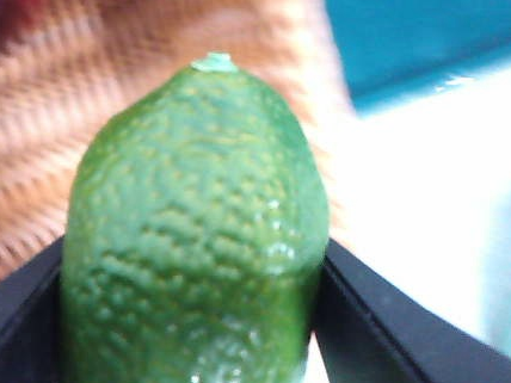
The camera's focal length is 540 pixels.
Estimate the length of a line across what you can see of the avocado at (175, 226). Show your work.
True size ≈ 4.7 cm
Endpoints: (67, 226), (328, 226)
Size in the image = 328 - 67 = 261 px
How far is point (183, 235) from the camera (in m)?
0.08
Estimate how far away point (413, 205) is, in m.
0.26
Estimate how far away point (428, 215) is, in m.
0.26
